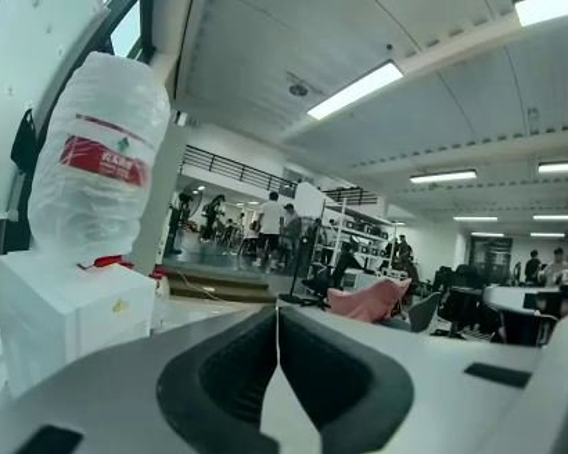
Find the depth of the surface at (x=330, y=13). Roughly 1.179 m.
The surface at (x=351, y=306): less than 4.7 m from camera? Yep.
